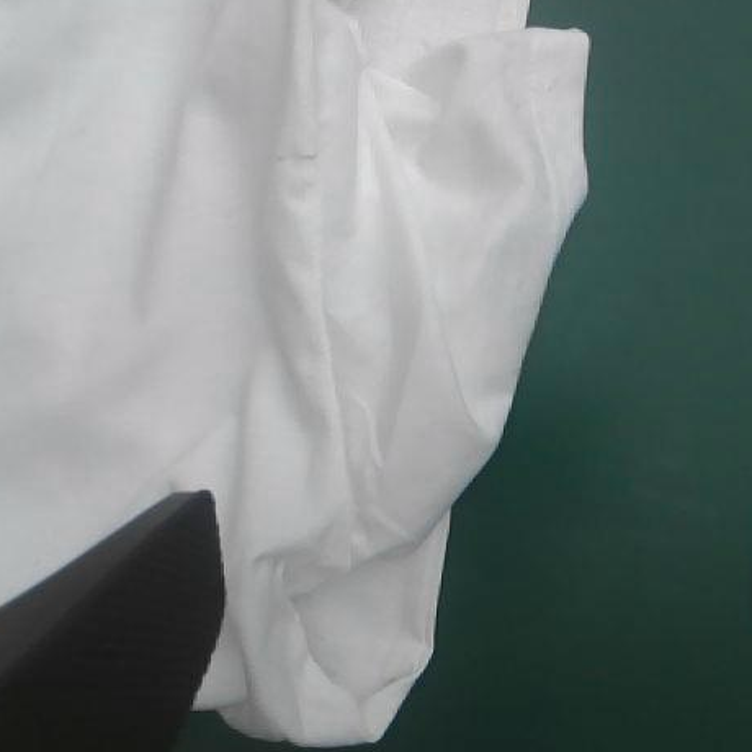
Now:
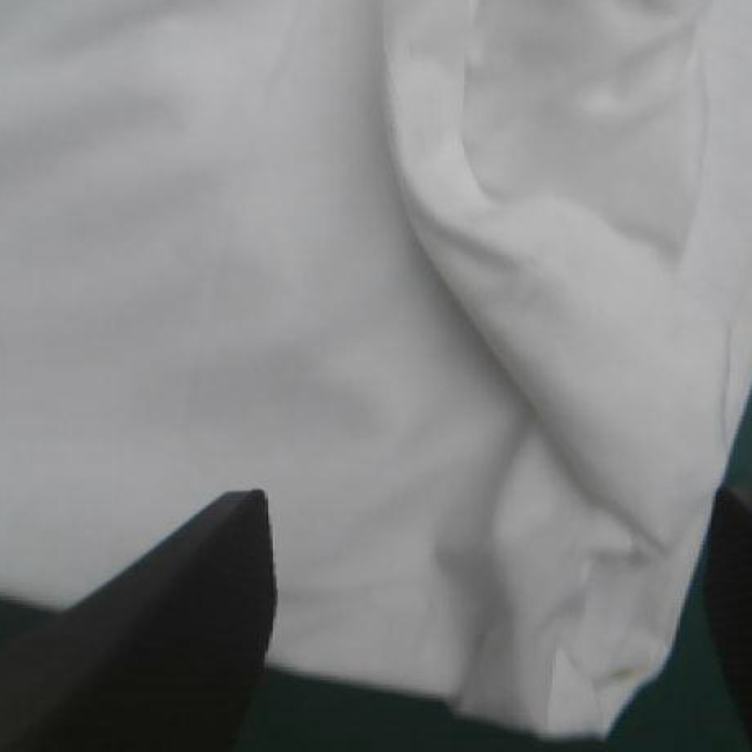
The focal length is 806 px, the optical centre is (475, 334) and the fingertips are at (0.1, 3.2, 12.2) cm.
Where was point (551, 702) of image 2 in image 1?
[303, 713]
